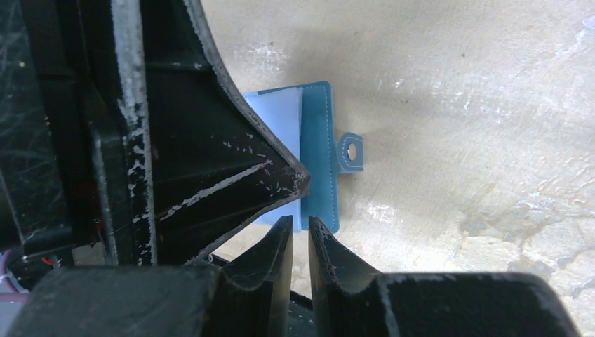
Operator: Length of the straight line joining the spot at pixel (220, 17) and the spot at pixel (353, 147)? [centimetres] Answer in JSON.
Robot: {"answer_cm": 14.2}
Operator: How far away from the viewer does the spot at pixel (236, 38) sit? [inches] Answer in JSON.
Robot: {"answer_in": 9.0}
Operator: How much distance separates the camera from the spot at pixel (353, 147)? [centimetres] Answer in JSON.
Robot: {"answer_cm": 20.8}
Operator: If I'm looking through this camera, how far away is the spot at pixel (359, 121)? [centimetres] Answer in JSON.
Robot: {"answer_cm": 21.2}
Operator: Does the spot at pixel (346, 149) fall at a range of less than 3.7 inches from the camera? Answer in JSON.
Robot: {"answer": false}
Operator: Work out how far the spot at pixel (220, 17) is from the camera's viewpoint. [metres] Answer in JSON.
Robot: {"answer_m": 0.231}
